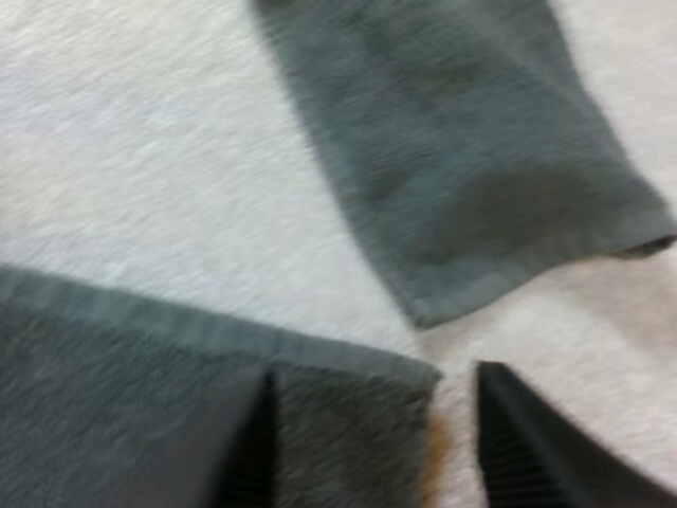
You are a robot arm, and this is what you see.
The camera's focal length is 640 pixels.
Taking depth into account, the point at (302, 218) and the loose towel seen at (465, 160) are 2.8 inches apart.
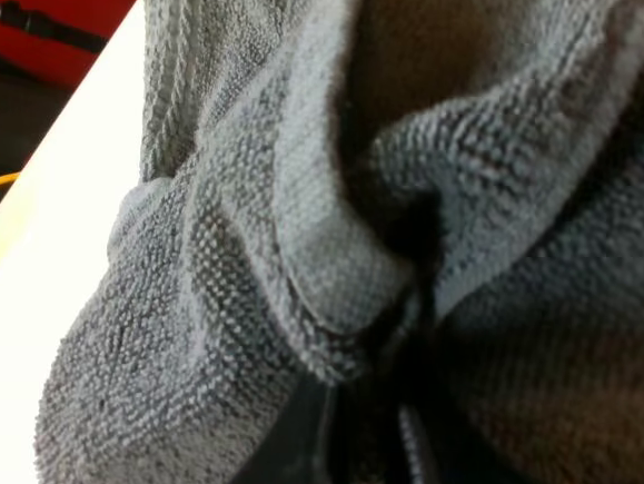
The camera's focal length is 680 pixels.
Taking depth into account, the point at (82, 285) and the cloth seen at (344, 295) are 9.9 inches apart.
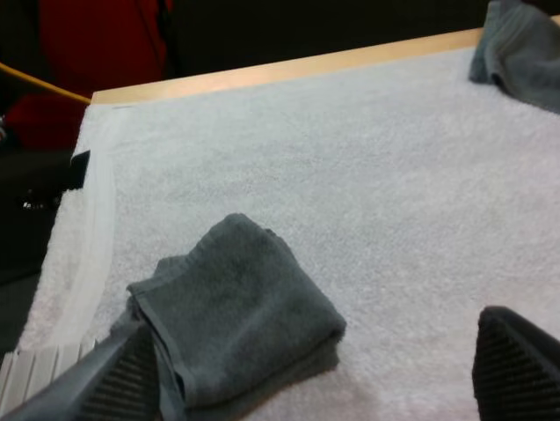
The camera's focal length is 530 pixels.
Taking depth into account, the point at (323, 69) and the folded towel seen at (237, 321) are 18.2 inches apart.
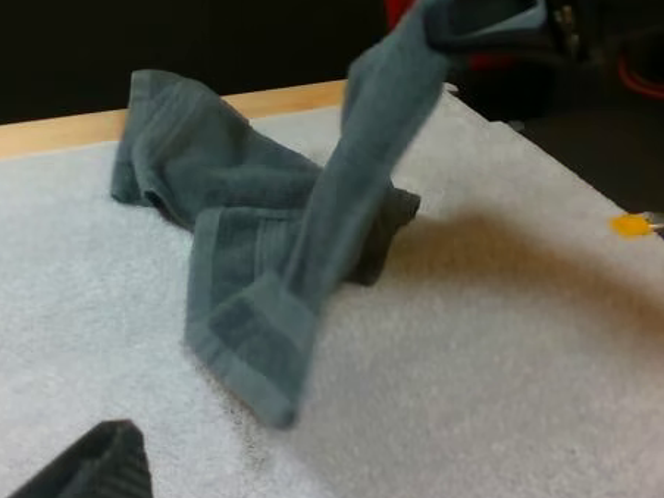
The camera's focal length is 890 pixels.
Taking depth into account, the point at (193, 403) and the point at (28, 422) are 3.7 inches apart.
